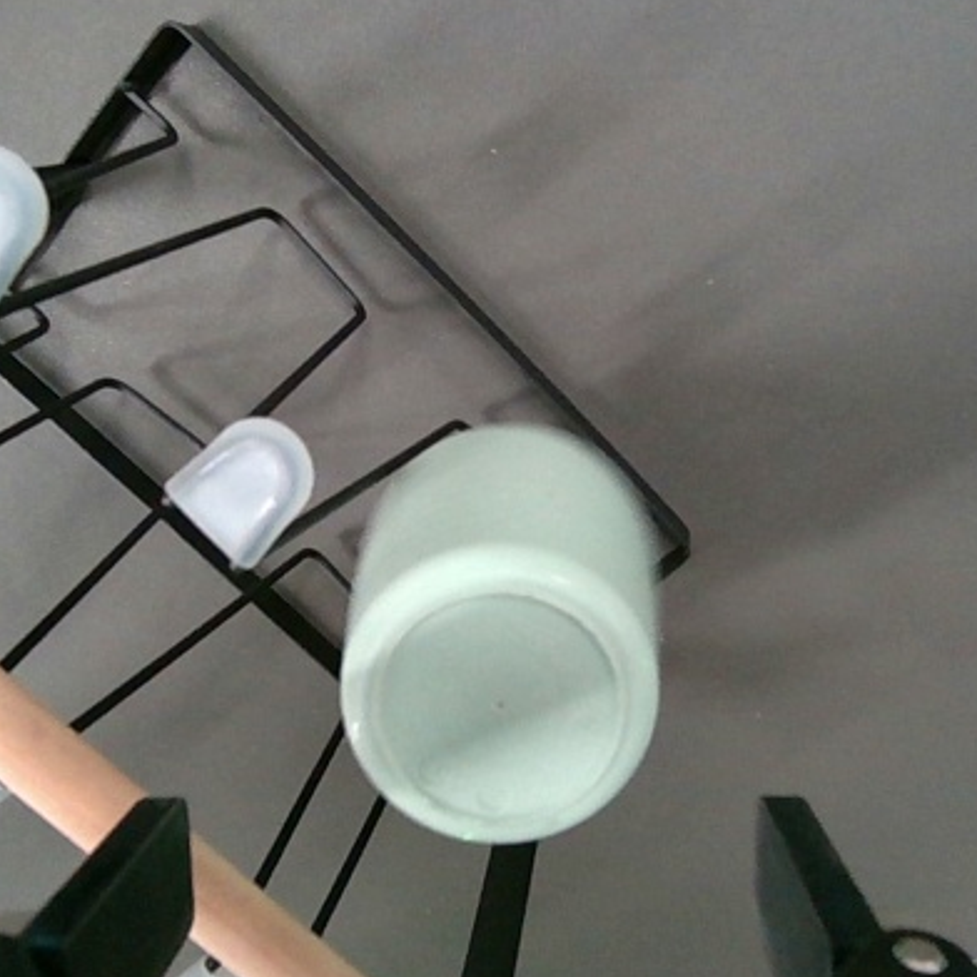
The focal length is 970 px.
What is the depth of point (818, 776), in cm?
35.2
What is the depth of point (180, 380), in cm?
32.5
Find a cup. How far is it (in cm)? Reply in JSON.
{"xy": [502, 669], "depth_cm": 17.1}
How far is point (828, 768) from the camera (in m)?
0.350
